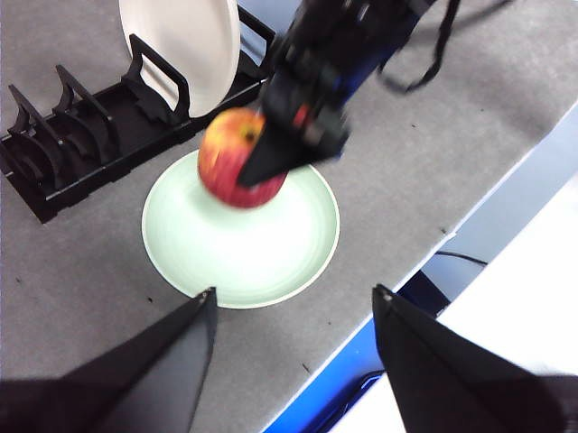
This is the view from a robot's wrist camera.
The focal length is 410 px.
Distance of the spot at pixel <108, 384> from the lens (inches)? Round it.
3 in.
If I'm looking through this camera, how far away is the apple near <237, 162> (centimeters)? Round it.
30 cm.
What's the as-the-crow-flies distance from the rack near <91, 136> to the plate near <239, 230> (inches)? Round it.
8 in.
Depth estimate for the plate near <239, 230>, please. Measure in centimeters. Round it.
44 cm.
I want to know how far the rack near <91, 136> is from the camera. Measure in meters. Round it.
0.46 m.
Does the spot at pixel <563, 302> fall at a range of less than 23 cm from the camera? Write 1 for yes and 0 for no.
0
